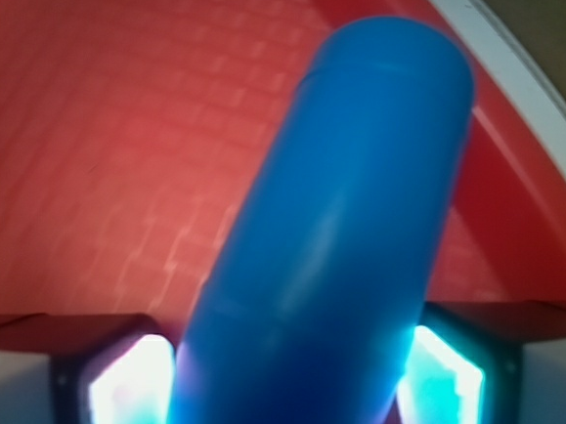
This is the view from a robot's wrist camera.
What's the z-distance of the point at (135, 169) from the camera? Use a full sentence.
The distance between the lens and the point at (135, 169) is 9.9 cm.
I'm trying to figure out if the point at (245, 12) or the point at (116, 227) is closer to the camera. Which? Use a full sentence.
Out of the point at (245, 12) and the point at (116, 227), closest to the camera is the point at (116, 227).
Could you estimate how far the point at (211, 235) is from the camera? Use a full sentence.
Measured from the camera, the point at (211, 235) is 9.6 cm away.
